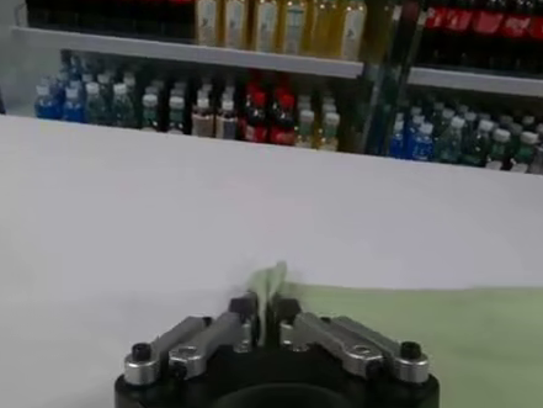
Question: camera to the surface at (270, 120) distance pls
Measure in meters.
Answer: Roughly 1.134 m.

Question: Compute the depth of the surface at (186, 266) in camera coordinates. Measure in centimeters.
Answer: Roughly 25.5 cm from the viewpoint.

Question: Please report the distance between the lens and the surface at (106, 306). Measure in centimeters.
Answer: Somewhere near 22.2 cm.

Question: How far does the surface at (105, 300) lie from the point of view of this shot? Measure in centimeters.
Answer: Depth: 22.6 cm.

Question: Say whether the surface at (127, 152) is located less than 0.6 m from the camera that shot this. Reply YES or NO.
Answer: YES

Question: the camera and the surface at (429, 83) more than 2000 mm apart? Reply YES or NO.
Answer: NO

